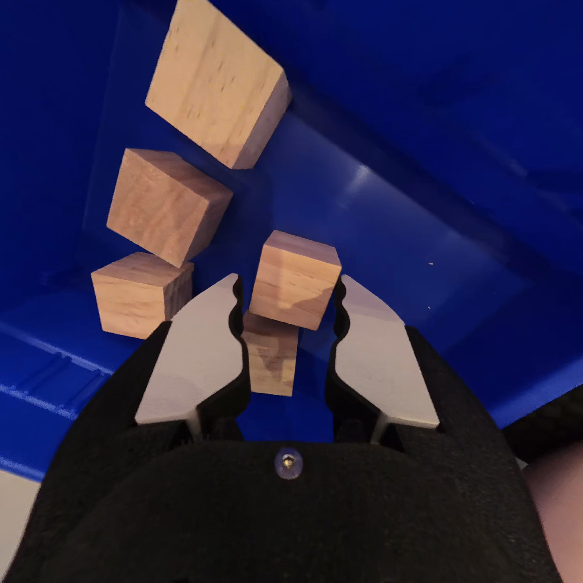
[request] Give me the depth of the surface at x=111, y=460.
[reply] Around 0.052 metres
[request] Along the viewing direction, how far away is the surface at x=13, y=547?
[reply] Around 1.418 metres
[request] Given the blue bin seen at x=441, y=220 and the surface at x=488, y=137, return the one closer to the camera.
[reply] The surface at x=488, y=137
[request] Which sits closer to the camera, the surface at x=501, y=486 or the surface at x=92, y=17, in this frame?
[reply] The surface at x=501, y=486
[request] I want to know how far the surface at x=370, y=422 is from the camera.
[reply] Around 0.065 metres
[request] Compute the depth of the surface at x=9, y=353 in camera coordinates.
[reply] Around 0.131 metres
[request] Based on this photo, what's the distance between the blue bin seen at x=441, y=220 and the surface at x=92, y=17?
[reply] Around 0.190 metres
